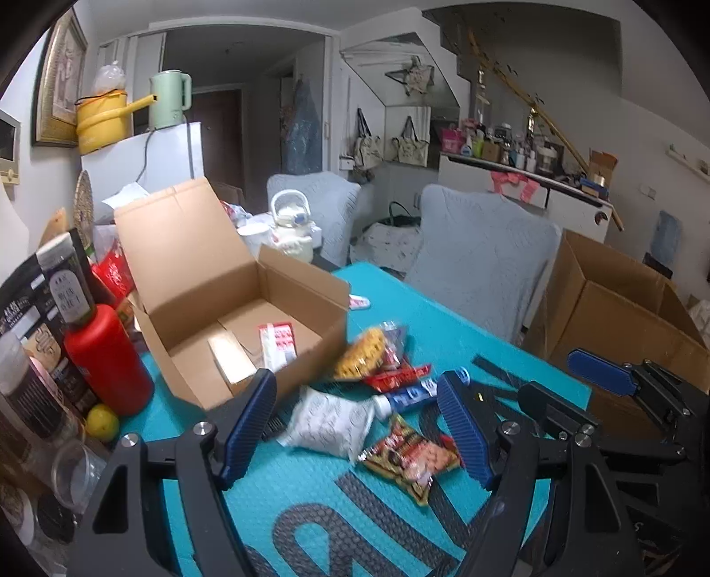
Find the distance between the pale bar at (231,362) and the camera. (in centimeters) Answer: It's 34.9 centimeters away.
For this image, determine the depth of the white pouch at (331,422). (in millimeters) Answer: Maybe 283 millimeters.
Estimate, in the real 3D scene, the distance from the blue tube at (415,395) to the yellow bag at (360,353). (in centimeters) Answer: approx 9.2 centimeters
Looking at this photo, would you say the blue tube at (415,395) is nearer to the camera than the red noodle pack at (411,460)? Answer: nope
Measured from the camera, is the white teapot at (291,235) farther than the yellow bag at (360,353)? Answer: yep
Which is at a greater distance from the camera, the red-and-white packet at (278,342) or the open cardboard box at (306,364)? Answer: It's the red-and-white packet.
